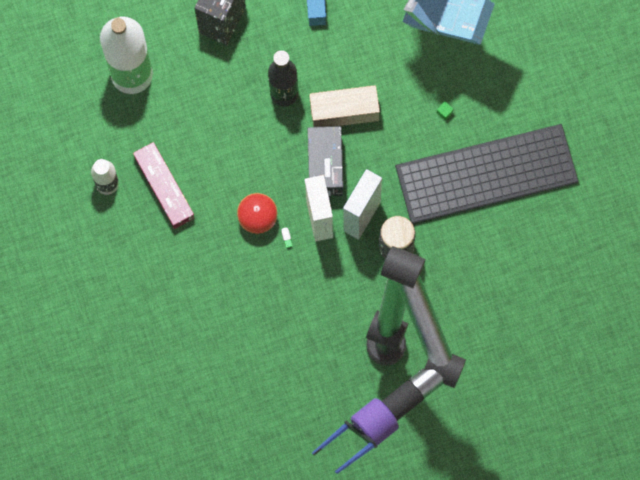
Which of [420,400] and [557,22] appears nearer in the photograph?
[420,400]

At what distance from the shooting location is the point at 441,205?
5043mm

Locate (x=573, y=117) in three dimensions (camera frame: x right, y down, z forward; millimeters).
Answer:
(529, -255, 5105)

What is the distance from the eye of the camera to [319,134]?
16.495 feet

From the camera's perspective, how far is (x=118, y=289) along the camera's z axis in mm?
5025

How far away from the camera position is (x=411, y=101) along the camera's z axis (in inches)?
201.46

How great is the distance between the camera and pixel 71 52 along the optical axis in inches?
202.85

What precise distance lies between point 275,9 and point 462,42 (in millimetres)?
401

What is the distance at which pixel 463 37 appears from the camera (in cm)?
489.2

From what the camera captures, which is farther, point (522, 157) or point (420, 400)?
point (522, 157)

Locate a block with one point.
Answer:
[344,107]

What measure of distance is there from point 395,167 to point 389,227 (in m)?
0.202

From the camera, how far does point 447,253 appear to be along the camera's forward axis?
16.522 ft

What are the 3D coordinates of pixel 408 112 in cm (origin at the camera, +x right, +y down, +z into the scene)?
(18.5, -26.6, 511.1)

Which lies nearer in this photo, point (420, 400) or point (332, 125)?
point (420, 400)

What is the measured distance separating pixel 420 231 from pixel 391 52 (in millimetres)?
393

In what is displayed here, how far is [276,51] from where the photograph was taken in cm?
514.8

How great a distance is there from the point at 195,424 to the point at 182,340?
17.6 cm
